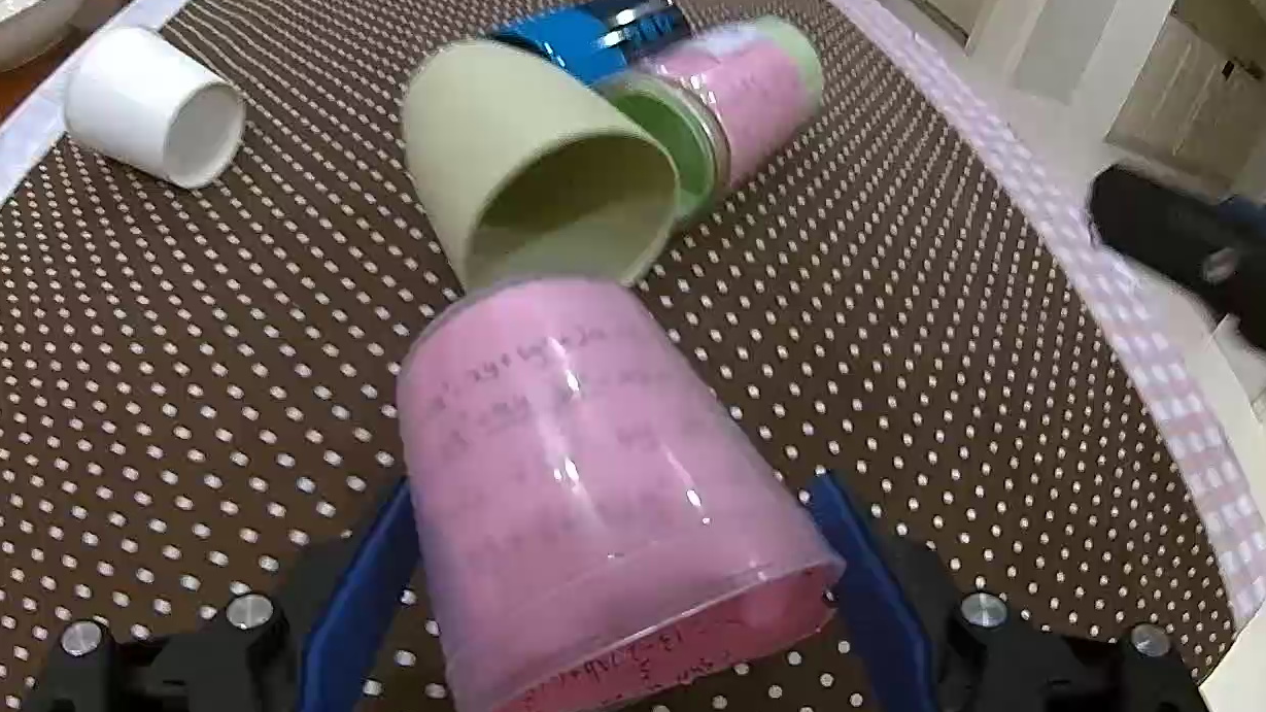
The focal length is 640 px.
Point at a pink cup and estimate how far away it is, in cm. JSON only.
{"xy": [610, 541], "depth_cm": 7.8}
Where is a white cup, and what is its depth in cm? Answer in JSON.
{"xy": [152, 109], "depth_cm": 21.3}
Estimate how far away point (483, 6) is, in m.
0.416
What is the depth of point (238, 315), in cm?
20.5
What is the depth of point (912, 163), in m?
0.351
